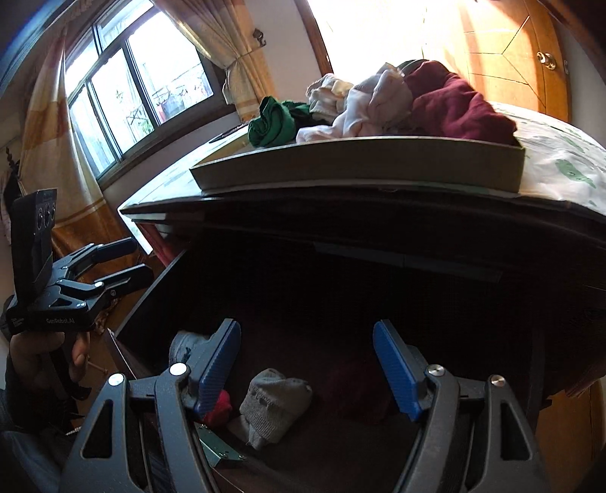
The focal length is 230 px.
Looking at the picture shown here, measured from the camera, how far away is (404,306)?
0.780 ft

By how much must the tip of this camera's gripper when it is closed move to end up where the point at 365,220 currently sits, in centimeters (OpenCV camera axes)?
(3.7, -6.5, 2.2)

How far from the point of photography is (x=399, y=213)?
5.25 inches

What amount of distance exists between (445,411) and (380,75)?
0.737ft

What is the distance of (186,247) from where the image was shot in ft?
1.050

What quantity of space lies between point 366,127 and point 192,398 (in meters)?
0.198

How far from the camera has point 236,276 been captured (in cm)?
35.4

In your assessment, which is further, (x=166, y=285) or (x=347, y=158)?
(x=166, y=285)

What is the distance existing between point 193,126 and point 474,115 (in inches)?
55.04

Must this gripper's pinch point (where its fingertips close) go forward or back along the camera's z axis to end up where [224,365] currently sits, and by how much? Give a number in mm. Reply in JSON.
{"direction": "back", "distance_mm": 41}

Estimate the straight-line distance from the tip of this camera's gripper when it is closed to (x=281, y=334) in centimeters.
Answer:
14.1

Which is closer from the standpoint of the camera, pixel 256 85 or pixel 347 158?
pixel 347 158

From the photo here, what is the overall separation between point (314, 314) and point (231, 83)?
1154 millimetres

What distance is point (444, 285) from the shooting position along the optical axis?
236 millimetres

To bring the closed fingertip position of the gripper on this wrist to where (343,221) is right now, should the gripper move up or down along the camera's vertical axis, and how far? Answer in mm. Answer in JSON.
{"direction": "up", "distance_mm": 66}

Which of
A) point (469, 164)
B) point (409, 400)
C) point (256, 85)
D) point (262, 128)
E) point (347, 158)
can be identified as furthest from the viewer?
point (256, 85)

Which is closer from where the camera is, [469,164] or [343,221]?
[469,164]

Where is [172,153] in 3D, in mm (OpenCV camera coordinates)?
(-831, -675, 1135)

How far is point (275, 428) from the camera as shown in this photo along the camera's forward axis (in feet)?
0.511

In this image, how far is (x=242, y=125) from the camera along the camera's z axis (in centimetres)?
60.4

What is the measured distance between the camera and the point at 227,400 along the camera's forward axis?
19.5cm

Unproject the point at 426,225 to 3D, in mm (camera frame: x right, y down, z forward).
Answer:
(72, -24, 128)

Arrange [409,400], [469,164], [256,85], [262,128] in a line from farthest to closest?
[256,85]
[262,128]
[469,164]
[409,400]

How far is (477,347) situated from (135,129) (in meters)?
2.001

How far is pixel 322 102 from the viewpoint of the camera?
0.800 feet

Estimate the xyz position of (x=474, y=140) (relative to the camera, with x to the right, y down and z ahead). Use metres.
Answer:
(0.090, -0.067, 0.090)

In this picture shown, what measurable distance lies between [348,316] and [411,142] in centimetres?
19.0
